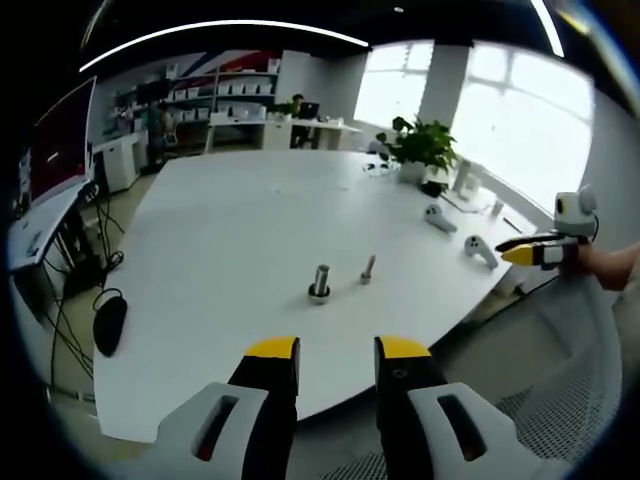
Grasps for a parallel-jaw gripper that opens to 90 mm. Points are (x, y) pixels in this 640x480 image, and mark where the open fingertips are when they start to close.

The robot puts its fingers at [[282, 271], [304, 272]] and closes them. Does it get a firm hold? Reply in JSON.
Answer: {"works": false, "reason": "misses"}

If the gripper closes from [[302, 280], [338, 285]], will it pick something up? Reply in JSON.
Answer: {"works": true}

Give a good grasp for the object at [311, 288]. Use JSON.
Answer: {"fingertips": [[299, 282], [340, 284]]}

